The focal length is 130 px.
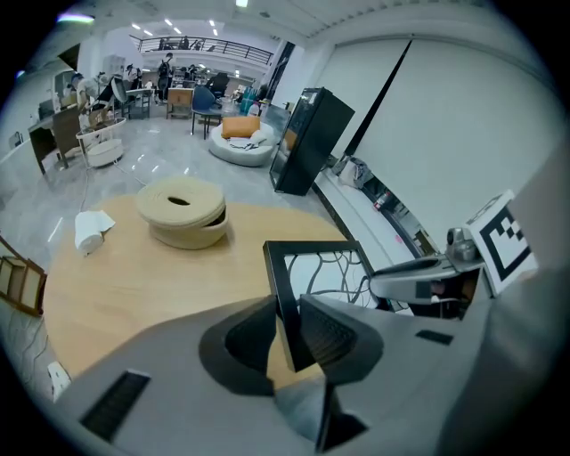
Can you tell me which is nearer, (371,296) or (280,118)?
(371,296)

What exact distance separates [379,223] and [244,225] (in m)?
1.203

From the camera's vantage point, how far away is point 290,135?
1139mm

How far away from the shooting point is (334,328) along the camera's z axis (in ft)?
0.216

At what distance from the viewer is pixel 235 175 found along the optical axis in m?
1.351

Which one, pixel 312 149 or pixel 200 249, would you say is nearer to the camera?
pixel 200 249

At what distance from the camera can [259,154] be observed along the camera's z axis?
1.495 metres

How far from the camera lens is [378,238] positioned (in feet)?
3.308

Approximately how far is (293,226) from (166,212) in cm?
36.0

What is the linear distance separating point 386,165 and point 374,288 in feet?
4.941

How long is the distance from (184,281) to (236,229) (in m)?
0.186

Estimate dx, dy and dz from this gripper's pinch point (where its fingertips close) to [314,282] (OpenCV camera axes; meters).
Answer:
(0.021, -0.001, 0.013)

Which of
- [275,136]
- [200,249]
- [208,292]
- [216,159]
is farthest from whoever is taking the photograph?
[275,136]

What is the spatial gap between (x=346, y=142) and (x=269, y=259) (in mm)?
1951

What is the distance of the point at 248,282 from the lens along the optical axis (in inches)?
11.09

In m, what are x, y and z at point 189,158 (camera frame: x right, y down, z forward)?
(-1.127, -0.834, 1.285)

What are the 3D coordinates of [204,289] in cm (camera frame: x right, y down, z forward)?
(-16.3, 12.4, 23.5)

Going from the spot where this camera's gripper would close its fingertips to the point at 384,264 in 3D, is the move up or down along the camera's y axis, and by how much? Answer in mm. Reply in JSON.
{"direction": "down", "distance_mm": 239}

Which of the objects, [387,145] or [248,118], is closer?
[387,145]

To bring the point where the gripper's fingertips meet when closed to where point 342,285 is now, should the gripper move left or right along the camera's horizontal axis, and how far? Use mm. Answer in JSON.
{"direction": "right", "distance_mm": 57}

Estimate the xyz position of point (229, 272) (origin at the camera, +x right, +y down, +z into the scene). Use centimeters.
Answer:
(-12.4, 9.8, 28.1)

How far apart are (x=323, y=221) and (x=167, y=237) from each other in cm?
52.5

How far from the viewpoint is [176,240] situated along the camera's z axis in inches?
9.31

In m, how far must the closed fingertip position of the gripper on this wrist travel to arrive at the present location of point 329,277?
0.045

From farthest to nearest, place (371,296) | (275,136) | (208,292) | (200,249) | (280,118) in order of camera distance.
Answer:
1. (280,118)
2. (275,136)
3. (200,249)
4. (208,292)
5. (371,296)

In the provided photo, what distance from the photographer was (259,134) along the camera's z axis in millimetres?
1555

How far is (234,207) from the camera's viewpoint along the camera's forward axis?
41.2 cm
